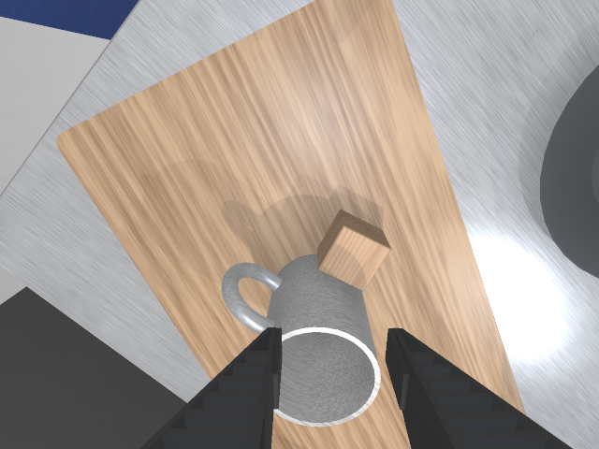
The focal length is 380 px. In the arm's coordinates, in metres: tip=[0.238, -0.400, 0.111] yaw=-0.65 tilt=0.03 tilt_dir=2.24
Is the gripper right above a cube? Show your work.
Cube: at (352, 250)
Going straight down, the gripper lands at: (323, 198)
Offset right in the image ≈ 0.018 m
Offset up in the image ≈ -0.023 m
Image right, in the arm's axes = (cos(yaw), sin(yaw)) = (cos(-0.65), sin(-0.65)) = (0.796, -0.605)
Image up, in the arm's axes = (-sin(yaw), cos(yaw)) = (0.605, 0.796)
Move = offset right · image right + offset up · image up = 0.018 · (0.796, -0.605) + (-0.023) · (0.605, 0.796) = (0.000, -0.029) m
New position = tip + move = (0.238, -0.400) + (0.000, -0.029) = (0.238, -0.429) m
Distance to move = √(0.000² + (-0.029)²) = 0.029 m
Lined up (within 0.02 m)? 0.029 ≥ 0.02, so no
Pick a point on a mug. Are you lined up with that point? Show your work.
Mug: at (313, 360)
Going straight down, the gripper lands at: (323, 198)
Offset right in the image ≈ -0.006 m
Offset up in the image ≈ -0.106 m
Image right, in the arm's axes = (cos(yaw), sin(yaw)) = (cos(-0.65), sin(-0.65)) = (0.796, -0.605)
Image up, in the arm's axes = (-sin(yaw), cos(yaw)) = (0.605, 0.796)
Move = offset right · image right + offset up · image up = -0.006 · (0.796, -0.605) + (-0.106) · (0.605, 0.796) = (-0.069, -0.081) m
New position = tip + move = (0.238, -0.400) + (-0.069, -0.081) = (0.169, -0.481) m
Distance to move = √((-0.069)² + (-0.081)²) = 0.106 m
Lined up (within 0.02 m)? 0.106 ≥ 0.02, so no
